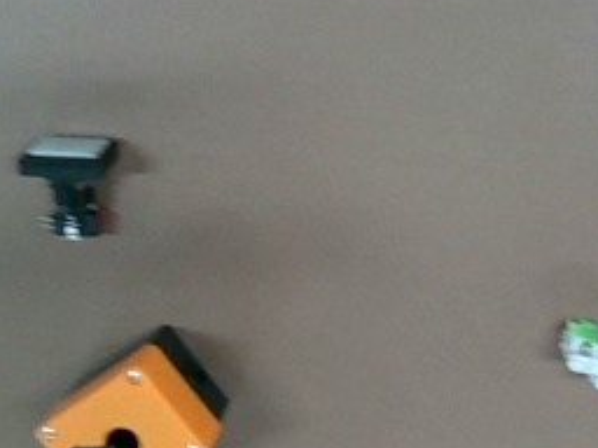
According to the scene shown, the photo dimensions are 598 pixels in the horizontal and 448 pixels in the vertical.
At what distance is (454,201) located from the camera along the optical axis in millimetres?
569

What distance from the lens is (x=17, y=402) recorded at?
2.139ft

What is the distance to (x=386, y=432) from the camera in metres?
0.62

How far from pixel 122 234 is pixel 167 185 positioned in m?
0.04

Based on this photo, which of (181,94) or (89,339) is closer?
(181,94)

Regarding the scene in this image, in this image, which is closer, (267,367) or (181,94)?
(181,94)

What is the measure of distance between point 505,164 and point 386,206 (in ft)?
0.26

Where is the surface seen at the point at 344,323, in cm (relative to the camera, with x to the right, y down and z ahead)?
(3.1, 6.4, 60.5)

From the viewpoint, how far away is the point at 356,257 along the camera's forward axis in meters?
0.59

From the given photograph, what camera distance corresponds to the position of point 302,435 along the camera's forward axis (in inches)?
24.93

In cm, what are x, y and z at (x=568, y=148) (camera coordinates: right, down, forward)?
(16.8, -4.7, 54.9)

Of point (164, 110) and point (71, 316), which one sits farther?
point (71, 316)

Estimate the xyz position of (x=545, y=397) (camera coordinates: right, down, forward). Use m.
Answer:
(0.165, 0.116, 0.602)

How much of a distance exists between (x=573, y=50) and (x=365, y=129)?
0.14 m

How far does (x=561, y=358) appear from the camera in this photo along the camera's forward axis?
592mm

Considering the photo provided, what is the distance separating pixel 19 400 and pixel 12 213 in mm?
129

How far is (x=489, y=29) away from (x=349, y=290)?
19.1cm

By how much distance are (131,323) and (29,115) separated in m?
0.15

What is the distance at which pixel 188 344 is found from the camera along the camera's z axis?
0.62 m

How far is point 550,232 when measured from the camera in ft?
1.86

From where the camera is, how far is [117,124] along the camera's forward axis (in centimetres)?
58.3
